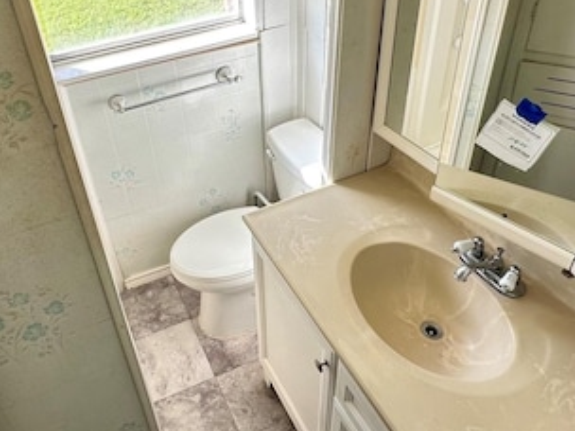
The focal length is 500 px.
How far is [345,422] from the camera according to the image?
1.28m

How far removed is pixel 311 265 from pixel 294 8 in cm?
106

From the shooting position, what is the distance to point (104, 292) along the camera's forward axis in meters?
1.00

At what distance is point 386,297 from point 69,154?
0.85 metres

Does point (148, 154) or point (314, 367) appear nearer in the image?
point (314, 367)

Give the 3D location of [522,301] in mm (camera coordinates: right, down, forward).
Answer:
(482, 167, 1185)

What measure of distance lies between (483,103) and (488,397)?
0.57 meters

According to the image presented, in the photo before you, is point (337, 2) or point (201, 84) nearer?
point (337, 2)

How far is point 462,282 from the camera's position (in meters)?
1.27

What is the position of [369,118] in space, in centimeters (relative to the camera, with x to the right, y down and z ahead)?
(21, -27, 138)

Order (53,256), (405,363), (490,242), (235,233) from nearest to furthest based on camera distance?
1. (53,256)
2. (405,363)
3. (490,242)
4. (235,233)

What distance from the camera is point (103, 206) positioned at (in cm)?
192

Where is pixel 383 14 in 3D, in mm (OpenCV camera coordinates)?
(222, -488, 1184)

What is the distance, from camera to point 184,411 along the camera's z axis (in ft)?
6.20

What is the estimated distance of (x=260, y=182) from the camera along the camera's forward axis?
2268mm

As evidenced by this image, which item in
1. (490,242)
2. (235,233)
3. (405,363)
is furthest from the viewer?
(235,233)

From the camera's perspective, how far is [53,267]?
90 cm

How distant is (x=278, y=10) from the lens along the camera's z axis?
5.83 feet

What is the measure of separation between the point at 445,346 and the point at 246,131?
3.78 feet

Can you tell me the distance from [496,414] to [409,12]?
2.72ft

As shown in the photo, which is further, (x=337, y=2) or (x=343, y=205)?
(x=343, y=205)

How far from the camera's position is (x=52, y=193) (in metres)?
0.80

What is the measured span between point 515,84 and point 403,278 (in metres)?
0.53
